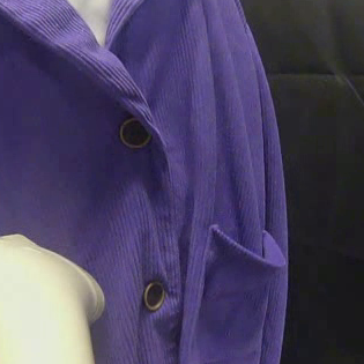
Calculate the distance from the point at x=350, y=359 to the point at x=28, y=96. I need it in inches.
Around 31.9 in
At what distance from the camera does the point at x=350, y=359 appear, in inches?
Around 26.6 in
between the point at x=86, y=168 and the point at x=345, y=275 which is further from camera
The point at x=345, y=275
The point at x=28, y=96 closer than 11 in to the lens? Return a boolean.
True
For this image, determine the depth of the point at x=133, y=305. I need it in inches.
Around 9.7 in
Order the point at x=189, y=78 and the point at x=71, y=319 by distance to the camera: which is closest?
The point at x=71, y=319
